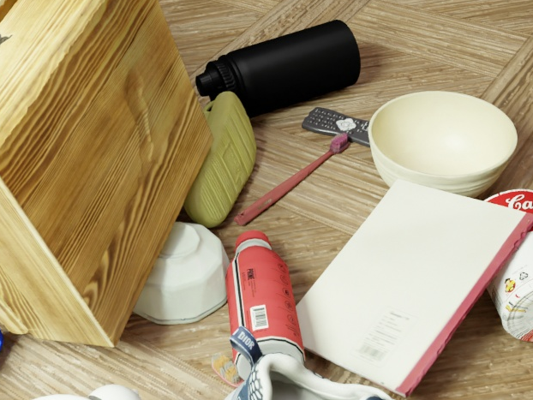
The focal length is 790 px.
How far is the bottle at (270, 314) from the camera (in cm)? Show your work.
Edges: (246, 231), (271, 353)
Actual size parallel to the image plane ~ 11.8 cm
Size in pixels = sqrt((271 - 246)**2 + (353 - 231)**2) = 125 px
Depth = focal length * actual size / size in pixels = 790 * 11.8 / 125 = 74.6 cm
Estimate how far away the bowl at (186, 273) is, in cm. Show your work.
Edges: (206, 228), (160, 324)
Actual size parallel to the image plane ~ 10.8 cm
Size in pixels = sqrt((206 - 160)**2 + (324 - 228)**2) = 106 px
Depth = focal length * actual size / size in pixels = 790 * 10.8 / 106 = 80.5 cm
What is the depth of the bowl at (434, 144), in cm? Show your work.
Edges: (369, 144), (517, 144)
Actual size parallel to the image plane ~ 16.1 cm
Size in pixels = 517 - 369 = 148 px
Depth = focal length * actual size / size in pixels = 790 * 16.1 / 148 = 85.9 cm
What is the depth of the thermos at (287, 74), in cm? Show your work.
Edges: (200, 95), (358, 47)
Actual size parallel to the image plane ~ 20.8 cm
Size in pixels = sqrt((358 - 200)**2 + (95 - 47)**2) = 165 px
Depth = focal length * actual size / size in pixels = 790 * 20.8 / 165 = 99.6 cm
